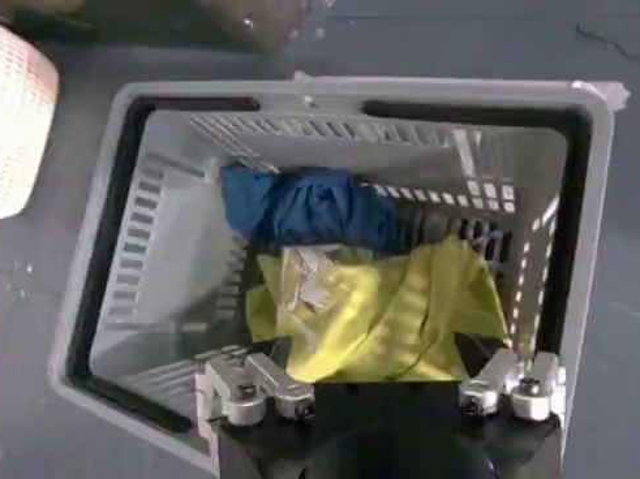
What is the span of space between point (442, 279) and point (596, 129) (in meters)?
0.207

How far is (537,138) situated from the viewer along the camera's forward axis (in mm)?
291

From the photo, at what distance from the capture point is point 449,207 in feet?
1.615

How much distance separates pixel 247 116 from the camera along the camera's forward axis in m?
0.404

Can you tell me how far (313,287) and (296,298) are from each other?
0.87 inches

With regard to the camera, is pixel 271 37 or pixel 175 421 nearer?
pixel 175 421

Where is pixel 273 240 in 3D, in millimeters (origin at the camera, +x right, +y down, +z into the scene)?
(-57, 1, 544)

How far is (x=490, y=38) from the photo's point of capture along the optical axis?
0.517m

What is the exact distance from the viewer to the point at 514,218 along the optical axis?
46.0 cm

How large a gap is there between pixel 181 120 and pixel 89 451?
1.929ft

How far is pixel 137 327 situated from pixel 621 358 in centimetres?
50.0

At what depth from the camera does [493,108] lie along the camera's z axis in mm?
279

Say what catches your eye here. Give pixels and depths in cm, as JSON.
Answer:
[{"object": "yellow garment", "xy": [383, 313], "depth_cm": 43.9}, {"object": "blue garment", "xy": [310, 208], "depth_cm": 47.7}, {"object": "basket", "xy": [333, 95], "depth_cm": 32.8}]

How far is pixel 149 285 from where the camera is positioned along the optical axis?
0.483 m

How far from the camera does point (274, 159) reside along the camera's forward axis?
49.0 centimetres

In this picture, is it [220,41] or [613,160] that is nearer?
[613,160]

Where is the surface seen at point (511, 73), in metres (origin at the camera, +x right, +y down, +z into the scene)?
(0.231, -0.200, 0.500)
